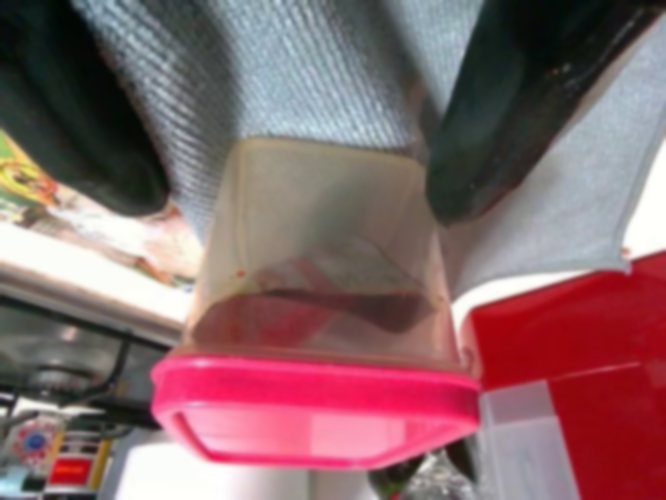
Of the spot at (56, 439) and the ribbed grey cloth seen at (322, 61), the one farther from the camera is the spot at (56, 439).
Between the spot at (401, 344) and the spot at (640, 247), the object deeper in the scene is the spot at (640, 247).
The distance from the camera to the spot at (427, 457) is 33 centimeters.
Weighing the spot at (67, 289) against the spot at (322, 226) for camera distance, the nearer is the spot at (322, 226).
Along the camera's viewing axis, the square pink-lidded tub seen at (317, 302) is 8 centimeters out.
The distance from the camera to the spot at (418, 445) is 9 centimeters.
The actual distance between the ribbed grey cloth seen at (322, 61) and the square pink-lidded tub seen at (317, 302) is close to 5 centimeters.
